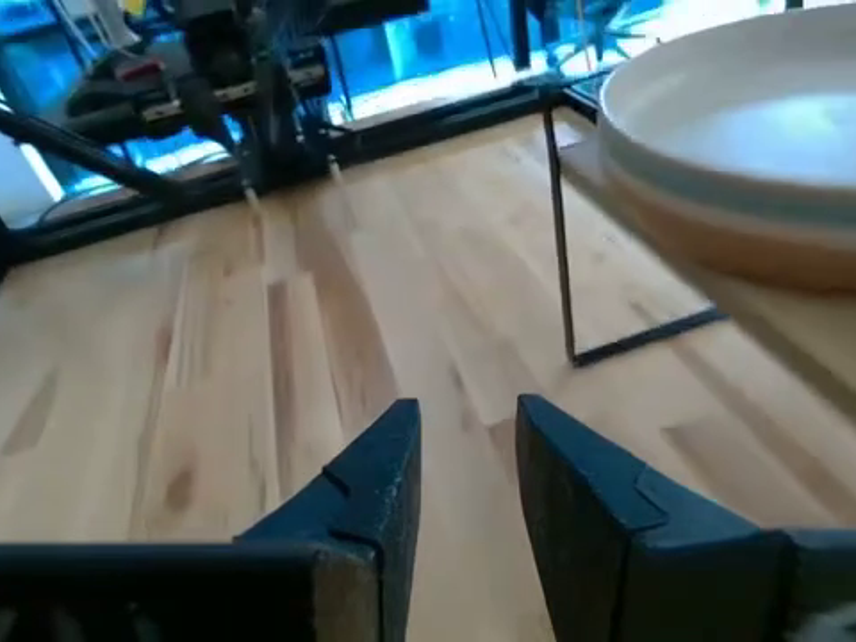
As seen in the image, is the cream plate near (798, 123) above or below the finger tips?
above
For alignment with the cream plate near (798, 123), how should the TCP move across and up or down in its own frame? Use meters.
0.149 m right, 0.049 m up
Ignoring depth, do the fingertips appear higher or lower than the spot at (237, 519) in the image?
higher
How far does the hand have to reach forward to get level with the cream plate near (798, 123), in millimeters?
157 mm
